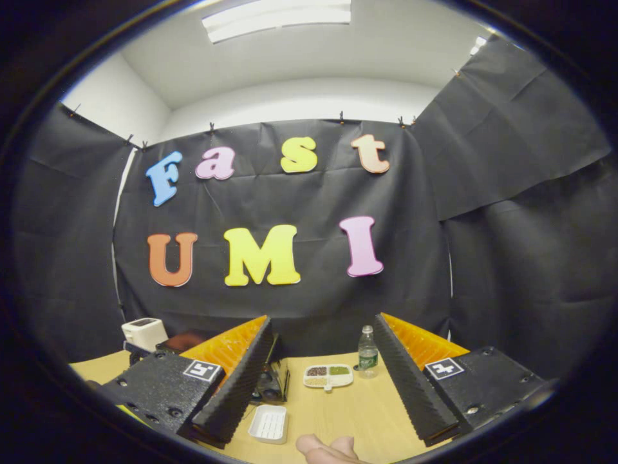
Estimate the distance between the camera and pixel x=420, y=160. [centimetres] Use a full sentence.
The distance between the lens and pixel x=420, y=160 is 102.6 cm.

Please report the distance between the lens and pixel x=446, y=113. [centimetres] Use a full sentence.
The estimated depth of pixel x=446, y=113 from the camera is 72.8 cm.

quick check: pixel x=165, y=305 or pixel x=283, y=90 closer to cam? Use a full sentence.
In the depth comparison of pixel x=165, y=305 and pixel x=283, y=90, the closer one is pixel x=165, y=305.

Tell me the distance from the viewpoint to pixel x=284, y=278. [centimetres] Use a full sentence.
The distance between the lens and pixel x=284, y=278 is 89.4 cm.

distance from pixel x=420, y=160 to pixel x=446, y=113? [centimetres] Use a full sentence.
Going straight from pixel x=420, y=160 to pixel x=446, y=113 covers 38.0 cm.

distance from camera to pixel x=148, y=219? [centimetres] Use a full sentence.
By my estimate, pixel x=148, y=219 is 89.9 cm from the camera.

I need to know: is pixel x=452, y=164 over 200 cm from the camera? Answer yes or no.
no

